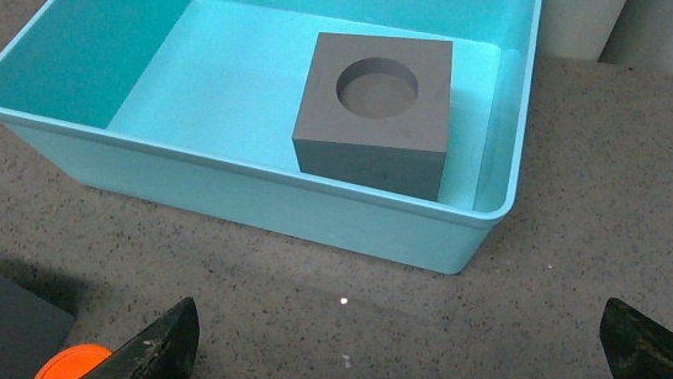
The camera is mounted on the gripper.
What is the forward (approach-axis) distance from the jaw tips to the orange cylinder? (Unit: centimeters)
8.1 centimeters
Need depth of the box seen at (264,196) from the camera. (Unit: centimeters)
28.9 centimeters
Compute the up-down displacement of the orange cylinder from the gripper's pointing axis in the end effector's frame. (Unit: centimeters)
11.5 centimeters down
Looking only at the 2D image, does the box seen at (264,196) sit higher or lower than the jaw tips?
higher
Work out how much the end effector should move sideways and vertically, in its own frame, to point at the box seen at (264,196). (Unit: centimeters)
5.9 centimeters left / 7.3 centimeters down
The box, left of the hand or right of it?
left
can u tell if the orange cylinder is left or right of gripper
left
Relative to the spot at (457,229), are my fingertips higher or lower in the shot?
lower
